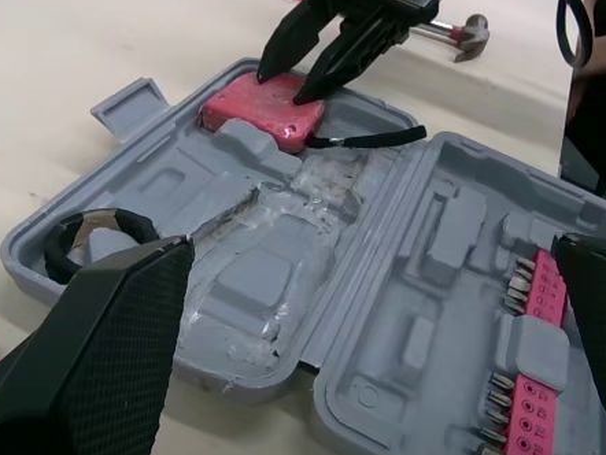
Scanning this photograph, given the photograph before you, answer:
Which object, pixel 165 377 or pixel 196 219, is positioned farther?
pixel 196 219

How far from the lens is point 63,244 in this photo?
0.221 meters

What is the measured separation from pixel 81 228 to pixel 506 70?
0.372m

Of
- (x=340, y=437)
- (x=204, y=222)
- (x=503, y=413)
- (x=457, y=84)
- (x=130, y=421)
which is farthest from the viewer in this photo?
(x=457, y=84)

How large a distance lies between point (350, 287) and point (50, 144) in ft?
0.576

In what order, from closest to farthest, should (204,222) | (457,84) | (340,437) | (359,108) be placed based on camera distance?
1. (340,437)
2. (204,222)
3. (359,108)
4. (457,84)

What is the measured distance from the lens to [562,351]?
21.6 centimetres

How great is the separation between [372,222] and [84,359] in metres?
0.201

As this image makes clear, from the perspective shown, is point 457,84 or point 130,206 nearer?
point 130,206

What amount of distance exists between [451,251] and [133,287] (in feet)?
0.646

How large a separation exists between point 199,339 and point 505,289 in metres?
0.141

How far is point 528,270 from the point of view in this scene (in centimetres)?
25.6

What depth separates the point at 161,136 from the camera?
27.5 cm

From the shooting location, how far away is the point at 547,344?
0.712 ft

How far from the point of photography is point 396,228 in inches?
9.95

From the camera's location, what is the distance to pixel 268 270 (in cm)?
23.8

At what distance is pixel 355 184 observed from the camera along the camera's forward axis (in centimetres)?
27.9

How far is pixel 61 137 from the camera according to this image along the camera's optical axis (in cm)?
29.1

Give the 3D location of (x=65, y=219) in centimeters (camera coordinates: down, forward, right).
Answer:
(-0.3, 22.8, -9.8)

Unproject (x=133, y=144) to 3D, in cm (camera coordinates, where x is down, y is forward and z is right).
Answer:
(-4.0, 26.3, -8.1)

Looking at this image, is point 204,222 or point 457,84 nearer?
point 204,222

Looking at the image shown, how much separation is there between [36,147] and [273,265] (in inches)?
5.61

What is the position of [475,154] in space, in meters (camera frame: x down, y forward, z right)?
(-0.042, 0.307, 0.099)
